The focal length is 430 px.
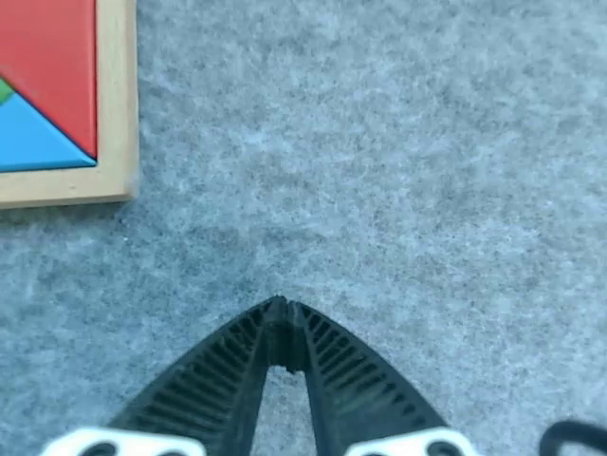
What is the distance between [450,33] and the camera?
0.144 meters

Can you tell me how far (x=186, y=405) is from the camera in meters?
0.084

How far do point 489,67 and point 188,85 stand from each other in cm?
9.9

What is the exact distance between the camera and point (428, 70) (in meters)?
0.142

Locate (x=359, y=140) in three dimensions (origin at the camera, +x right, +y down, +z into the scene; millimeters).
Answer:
(15, -28, 138)

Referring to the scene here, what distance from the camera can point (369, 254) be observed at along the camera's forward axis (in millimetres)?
133

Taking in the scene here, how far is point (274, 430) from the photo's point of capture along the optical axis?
0.415ft

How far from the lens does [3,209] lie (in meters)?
0.132

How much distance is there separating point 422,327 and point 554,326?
0.132ft

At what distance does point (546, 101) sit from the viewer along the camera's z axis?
14.1cm

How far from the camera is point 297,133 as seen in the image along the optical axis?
137 millimetres

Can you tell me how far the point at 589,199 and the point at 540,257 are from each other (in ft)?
0.082

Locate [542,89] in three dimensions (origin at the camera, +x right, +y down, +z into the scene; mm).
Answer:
(75, -45, 141)

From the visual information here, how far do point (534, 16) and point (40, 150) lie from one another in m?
0.164

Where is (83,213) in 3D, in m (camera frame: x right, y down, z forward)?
(-0.071, -0.005, 0.133)

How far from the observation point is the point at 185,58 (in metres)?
0.140

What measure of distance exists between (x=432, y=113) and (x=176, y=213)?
0.288ft

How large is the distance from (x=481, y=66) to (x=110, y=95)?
11.9 cm
